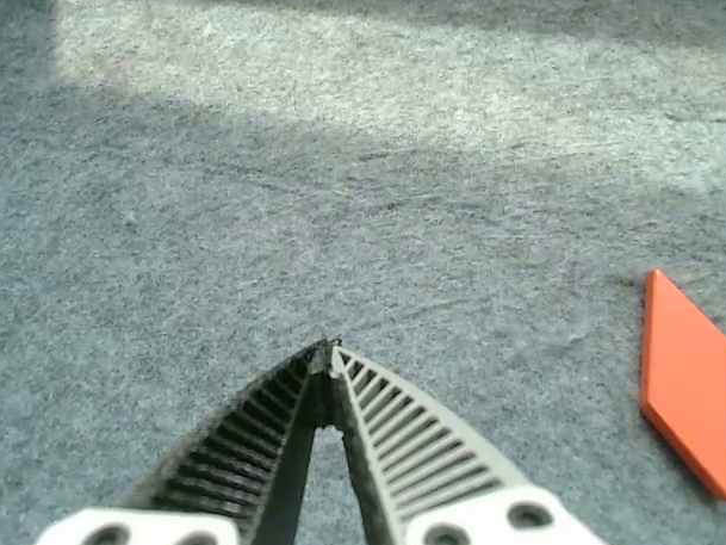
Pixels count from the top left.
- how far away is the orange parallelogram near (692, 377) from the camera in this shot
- About 16.9cm.
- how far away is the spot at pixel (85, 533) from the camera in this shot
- About 7.1cm.
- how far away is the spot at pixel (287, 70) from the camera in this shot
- About 25.3cm.
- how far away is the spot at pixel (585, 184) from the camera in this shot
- About 21.2cm.
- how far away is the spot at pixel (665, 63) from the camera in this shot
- About 23.3cm.
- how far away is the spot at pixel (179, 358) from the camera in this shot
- About 19.7cm.
